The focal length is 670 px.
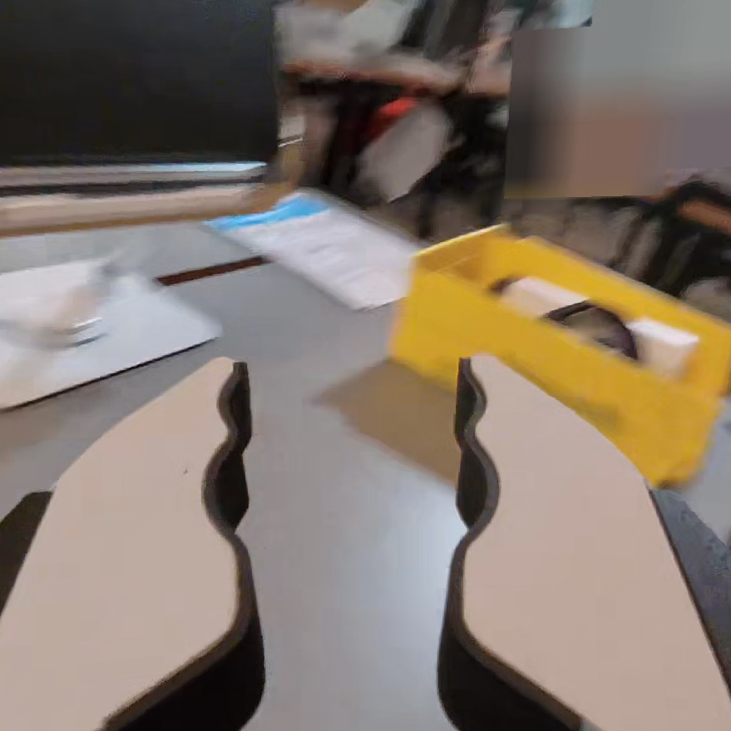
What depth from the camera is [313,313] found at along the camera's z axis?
0.696 meters

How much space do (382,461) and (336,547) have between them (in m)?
0.106

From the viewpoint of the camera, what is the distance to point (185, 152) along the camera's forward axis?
0.473 metres

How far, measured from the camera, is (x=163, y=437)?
103mm

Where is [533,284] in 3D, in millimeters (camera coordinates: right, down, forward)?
(176, -77, 709)

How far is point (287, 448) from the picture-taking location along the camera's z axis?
48.9cm

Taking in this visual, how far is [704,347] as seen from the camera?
0.686 m

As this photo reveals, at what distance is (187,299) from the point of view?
2.128 feet

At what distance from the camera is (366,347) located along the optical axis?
0.662 metres

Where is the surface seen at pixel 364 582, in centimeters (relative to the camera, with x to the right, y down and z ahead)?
(0.0, 13.5, 39.5)

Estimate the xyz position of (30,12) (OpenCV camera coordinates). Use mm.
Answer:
(-183, -189, 384)

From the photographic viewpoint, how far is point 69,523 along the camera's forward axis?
3.38 inches

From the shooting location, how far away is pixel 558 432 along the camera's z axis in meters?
0.104
